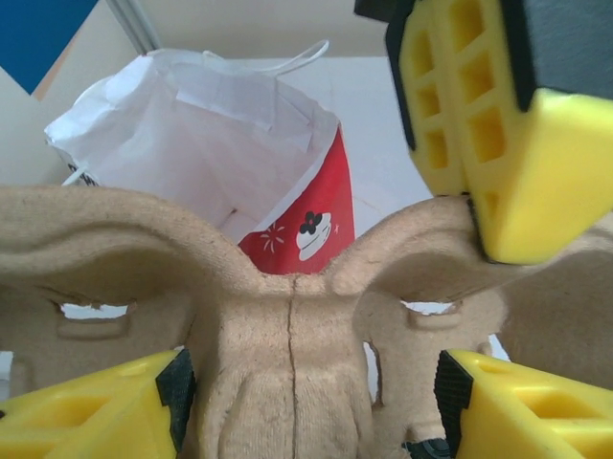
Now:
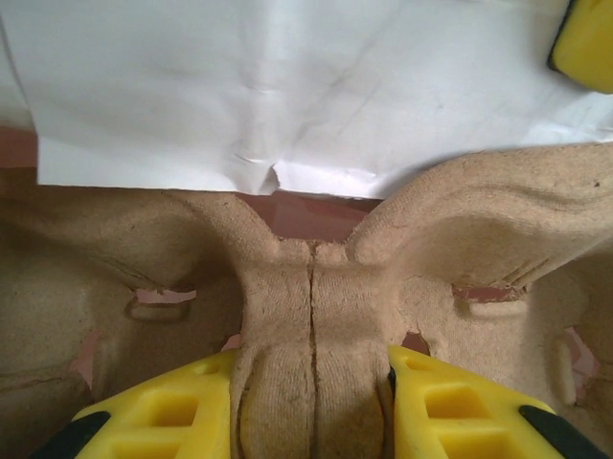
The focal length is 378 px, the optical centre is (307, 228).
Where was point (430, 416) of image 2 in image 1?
on the gripper
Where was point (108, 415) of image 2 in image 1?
on the gripper
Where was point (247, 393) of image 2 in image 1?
moved
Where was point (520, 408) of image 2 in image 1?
on the gripper
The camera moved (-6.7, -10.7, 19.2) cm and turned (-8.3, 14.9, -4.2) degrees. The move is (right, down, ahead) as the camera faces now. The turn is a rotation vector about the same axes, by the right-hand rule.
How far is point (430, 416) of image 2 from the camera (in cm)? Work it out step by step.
Match in image 1: it moves with the camera, so can't triangulate
Depth by eye ≈ 6.0 cm
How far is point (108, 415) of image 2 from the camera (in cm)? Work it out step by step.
Match in image 1: it moves with the camera, so can't triangulate
Depth by eye ≈ 6.2 cm
